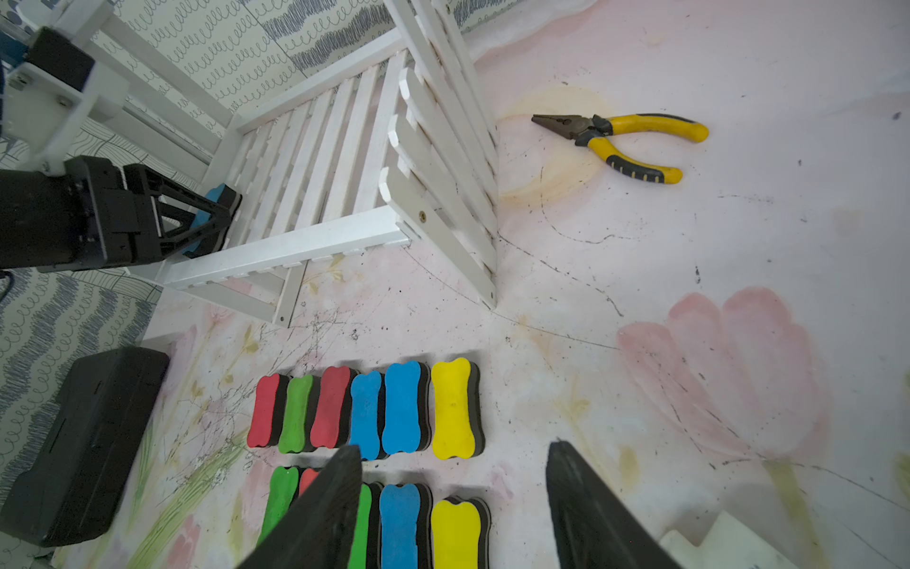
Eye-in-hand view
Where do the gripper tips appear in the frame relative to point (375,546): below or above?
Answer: The gripper tips appear above point (375,546) in the frame.
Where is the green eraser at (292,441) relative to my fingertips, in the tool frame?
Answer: The hand-frame displacement from the fingertips to the green eraser at (292,441) is 161 millimeters to the left, 192 millimeters down and 154 millimeters forward.
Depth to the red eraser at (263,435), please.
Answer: 341 millimeters or so.
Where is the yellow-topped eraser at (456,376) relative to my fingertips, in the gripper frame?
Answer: It's 4 millimeters to the right, 98 millimeters down and 141 millimeters forward in the gripper's frame.
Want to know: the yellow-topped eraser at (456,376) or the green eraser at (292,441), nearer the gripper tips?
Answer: The yellow-topped eraser is nearer.
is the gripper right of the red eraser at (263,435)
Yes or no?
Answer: yes
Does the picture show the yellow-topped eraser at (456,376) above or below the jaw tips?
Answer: The yellow-topped eraser at (456,376) appears above the jaw tips in the picture.
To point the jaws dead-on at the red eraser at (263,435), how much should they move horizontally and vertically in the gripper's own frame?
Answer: Aligning the claw with the red eraser at (263,435) in the gripper's own frame takes 202 millimeters to the left and 205 millimeters down.
